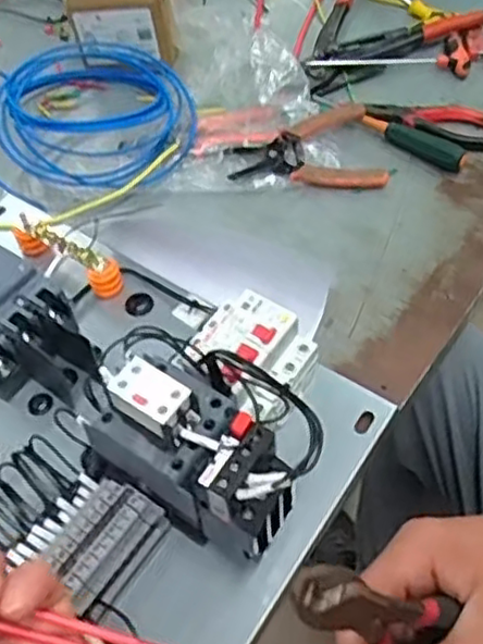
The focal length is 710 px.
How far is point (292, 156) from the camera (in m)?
0.694
